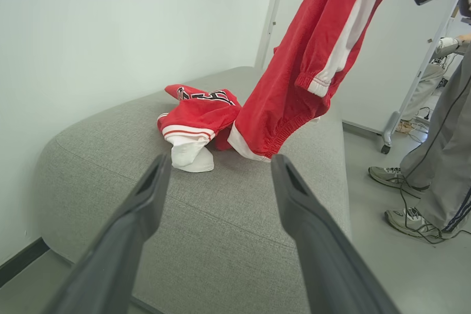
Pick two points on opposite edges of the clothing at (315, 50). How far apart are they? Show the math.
True span: about 8.4 cm
Edges: (285, 34), (349, 70)
Span in the image = sqrt((349 - 285)^2 + (70 - 34)^2) = 73 px
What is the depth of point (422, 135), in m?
1.894
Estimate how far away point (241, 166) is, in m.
0.409
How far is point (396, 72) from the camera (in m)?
1.439
